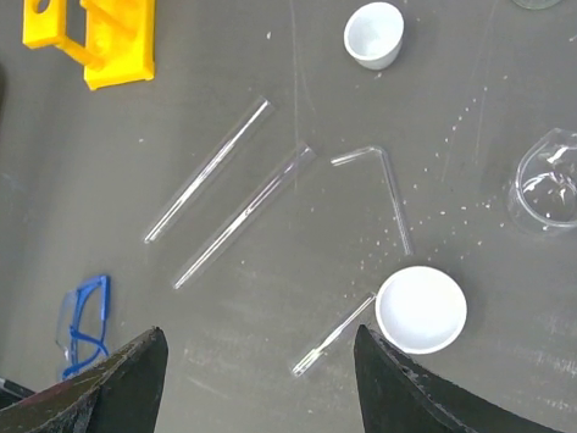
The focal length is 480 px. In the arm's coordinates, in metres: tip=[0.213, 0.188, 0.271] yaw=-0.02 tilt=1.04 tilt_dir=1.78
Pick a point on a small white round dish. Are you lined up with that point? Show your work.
Small white round dish: pixel (420, 304)
Going straight down, the gripper lands at: (376, 336)
Gap right in the picture ≈ 0.037 m
Gap up in the picture ≈ 0.025 m
Picture right, in the arm's axes = (cos(yaw), sin(yaw)) = (cos(-0.02), sin(-0.02)) = (1.000, -0.020)
Picture up, in the arm's axes = (-sin(yaw), cos(yaw)) = (0.020, 1.000)
Move = gap right · picture right + gap up · picture up = 0.037 · (1.000, -0.020) + 0.025 · (0.020, 1.000) = (0.037, 0.024) m
Target = tip + move = (0.213, 0.188) + (0.037, 0.024) = (0.250, 0.212) m
Distance to move = √(0.037² + 0.024²) = 0.044 m
Lined up (within 0.02 m)? 0.044 ≥ 0.02, so no
